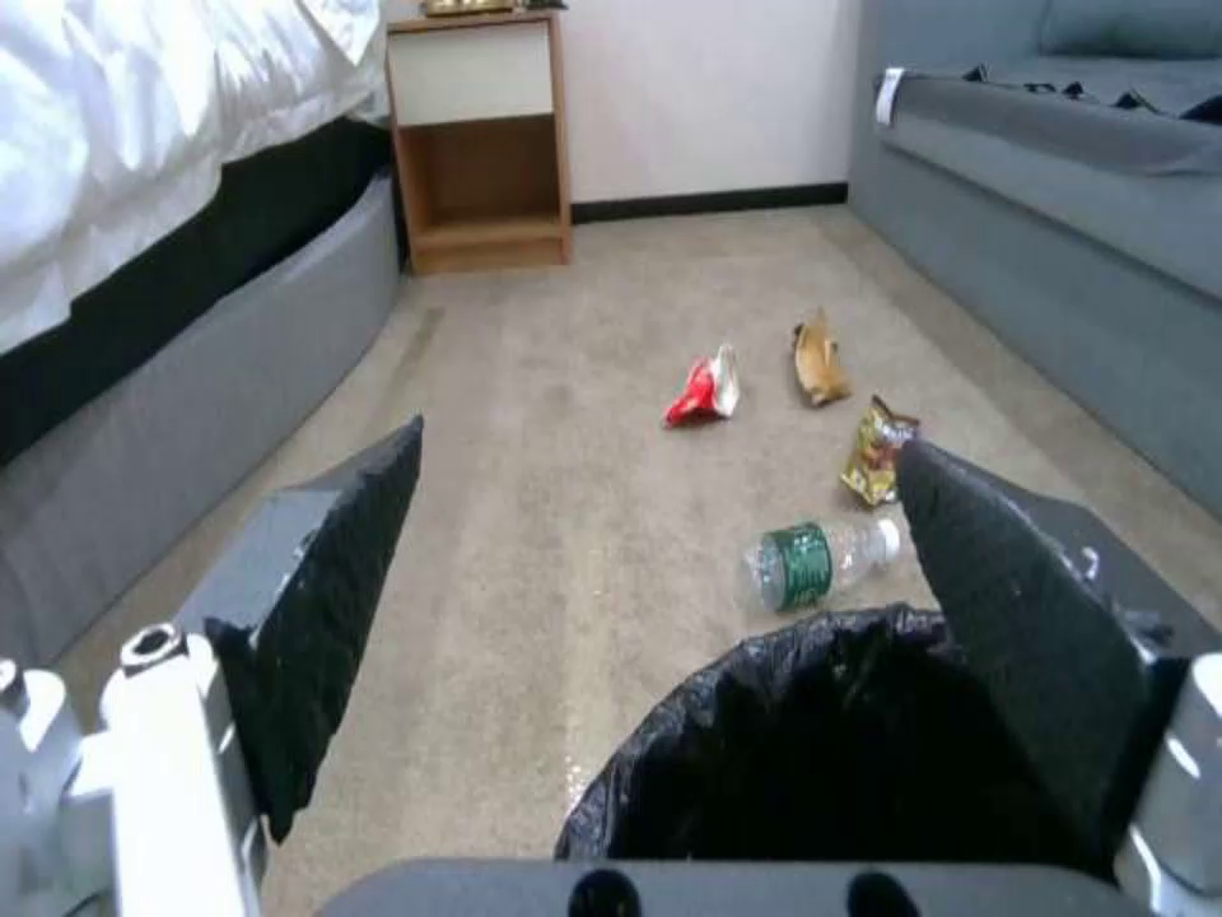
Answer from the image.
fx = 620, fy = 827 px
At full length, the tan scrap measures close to 0.15 metres.
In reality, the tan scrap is 0.08 metres wide.
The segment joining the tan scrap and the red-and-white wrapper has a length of 0.22 metres.
